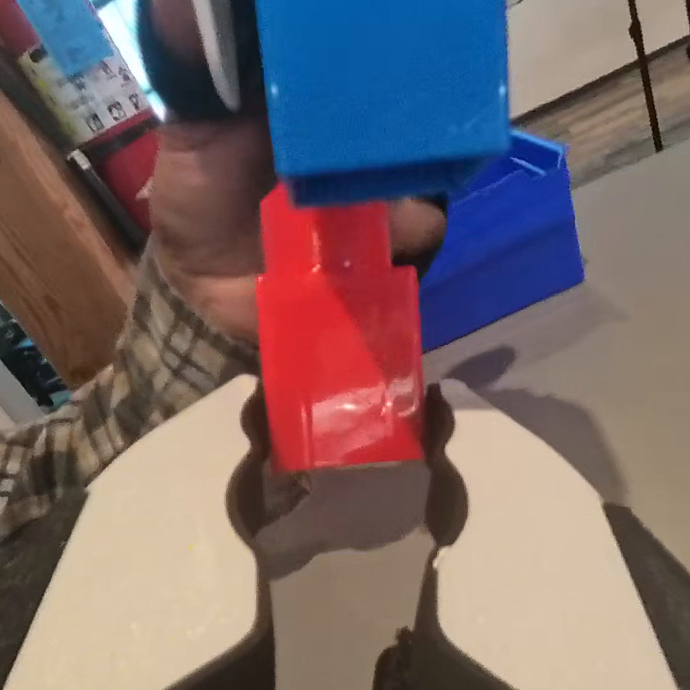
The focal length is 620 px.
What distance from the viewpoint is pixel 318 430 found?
4.71 inches

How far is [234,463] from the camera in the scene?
0.320 feet

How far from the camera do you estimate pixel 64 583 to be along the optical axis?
7.4 centimetres

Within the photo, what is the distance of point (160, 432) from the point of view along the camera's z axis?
0.106m

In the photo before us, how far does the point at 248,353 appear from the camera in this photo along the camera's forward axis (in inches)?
9.64

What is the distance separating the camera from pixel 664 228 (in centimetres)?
51.4

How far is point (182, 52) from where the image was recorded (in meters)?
0.170

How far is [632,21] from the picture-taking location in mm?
2565

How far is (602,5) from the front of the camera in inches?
184.21
